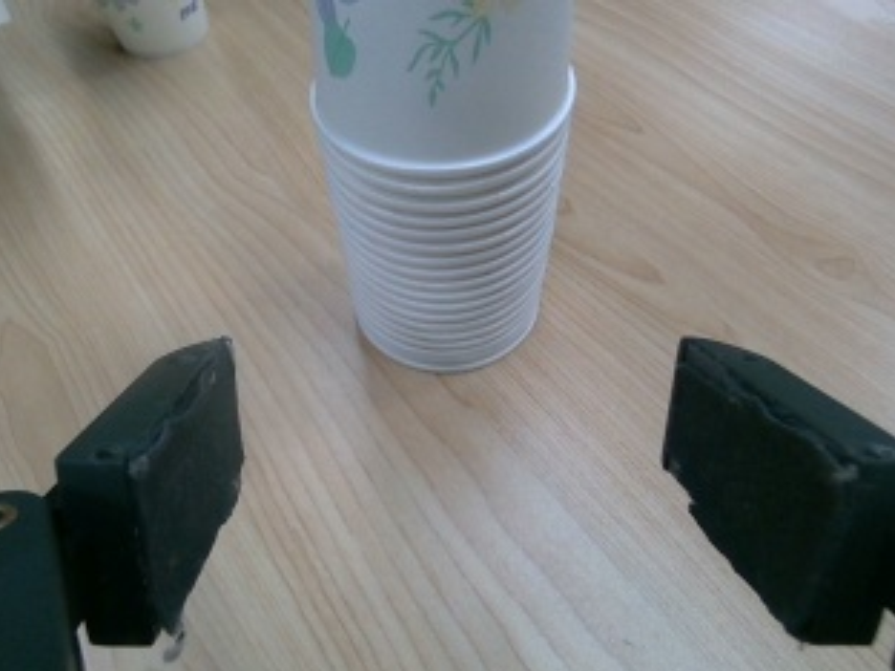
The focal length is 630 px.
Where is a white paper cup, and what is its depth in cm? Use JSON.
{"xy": [153, 38], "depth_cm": 35.2}
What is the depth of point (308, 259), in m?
0.266
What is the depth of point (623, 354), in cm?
22.8
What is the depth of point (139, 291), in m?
0.263
